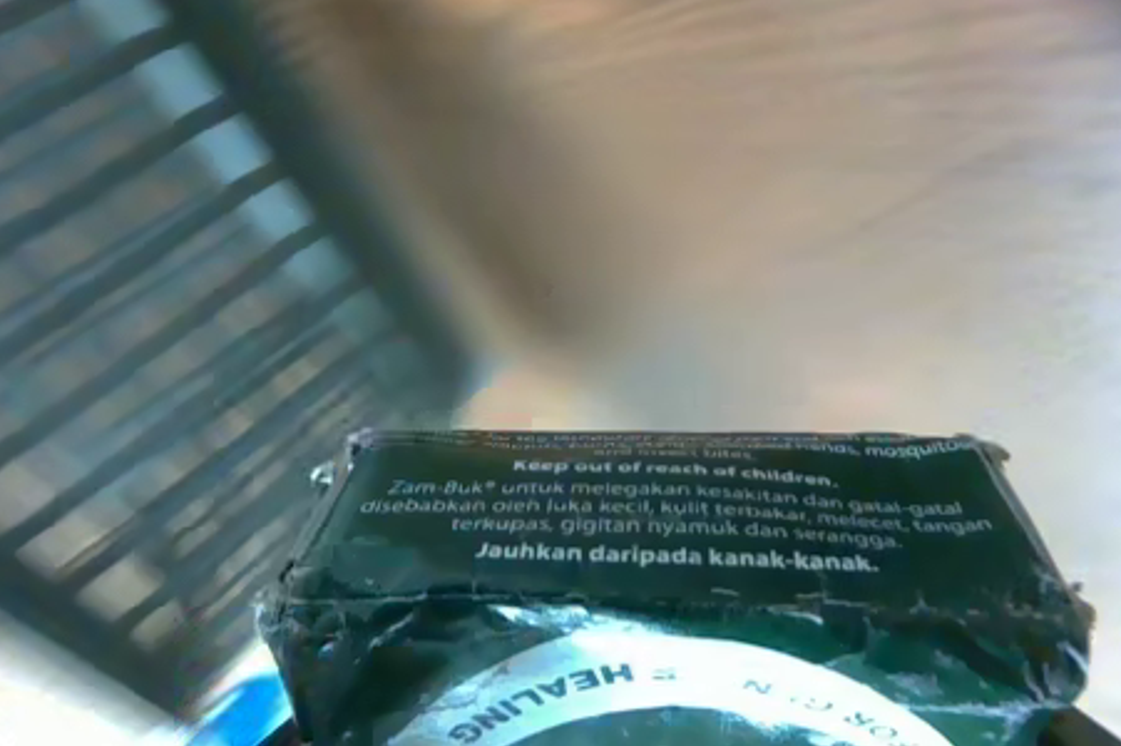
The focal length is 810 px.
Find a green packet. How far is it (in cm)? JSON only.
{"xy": [654, 645], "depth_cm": 5.7}
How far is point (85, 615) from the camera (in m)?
0.397
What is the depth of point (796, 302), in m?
0.204
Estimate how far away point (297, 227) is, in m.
0.421
